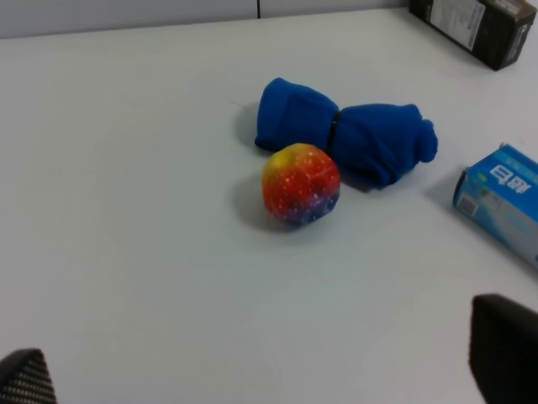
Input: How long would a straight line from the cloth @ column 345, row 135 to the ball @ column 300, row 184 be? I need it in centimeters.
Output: ~7.7 cm
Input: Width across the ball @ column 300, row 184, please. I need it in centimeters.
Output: ~6.2 cm
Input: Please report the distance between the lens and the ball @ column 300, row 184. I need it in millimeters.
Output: ~391 mm
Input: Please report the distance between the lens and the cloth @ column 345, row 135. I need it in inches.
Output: ~17.3 in
